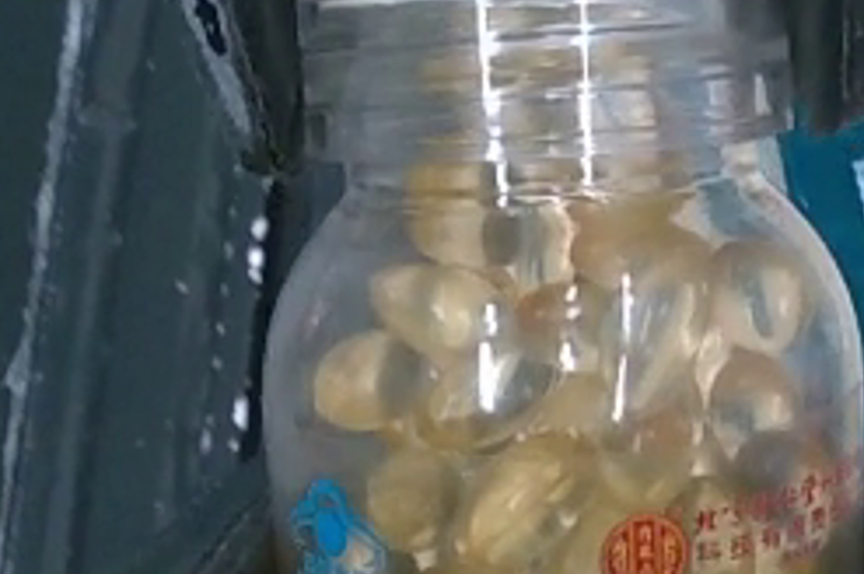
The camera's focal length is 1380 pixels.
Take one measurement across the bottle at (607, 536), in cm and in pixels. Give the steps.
Actual span ~ 4.7 cm
Opposite edges: (282, 539), (863, 535)
Span in the image = sqrt((863 - 282)**2 + (539 - 535)**2) = 581 px
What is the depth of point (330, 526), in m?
0.10
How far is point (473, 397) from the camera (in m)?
0.10
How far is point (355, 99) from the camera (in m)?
0.10
